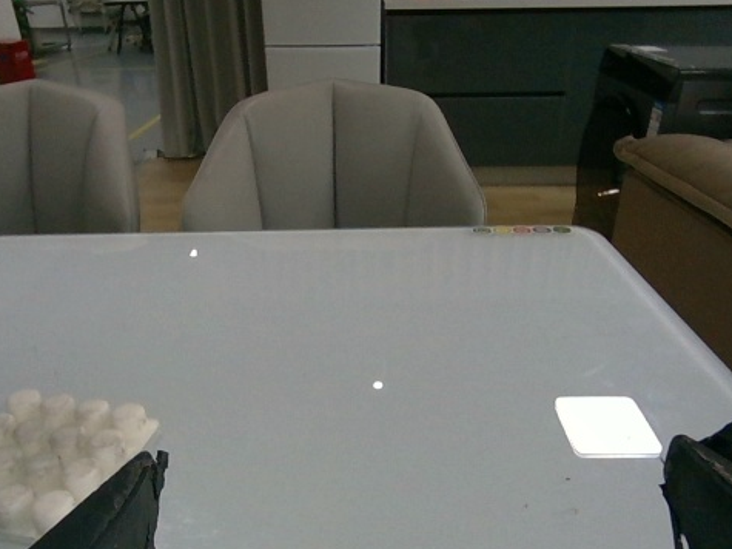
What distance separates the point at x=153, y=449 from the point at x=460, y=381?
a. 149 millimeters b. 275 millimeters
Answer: b
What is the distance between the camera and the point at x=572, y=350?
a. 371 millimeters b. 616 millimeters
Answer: b
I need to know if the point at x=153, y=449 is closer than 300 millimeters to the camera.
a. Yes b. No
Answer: b
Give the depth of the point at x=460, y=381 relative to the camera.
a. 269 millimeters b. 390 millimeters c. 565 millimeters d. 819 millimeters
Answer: c
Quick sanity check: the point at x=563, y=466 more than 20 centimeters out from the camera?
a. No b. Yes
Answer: b
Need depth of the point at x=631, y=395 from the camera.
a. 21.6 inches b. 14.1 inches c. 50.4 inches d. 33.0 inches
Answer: a
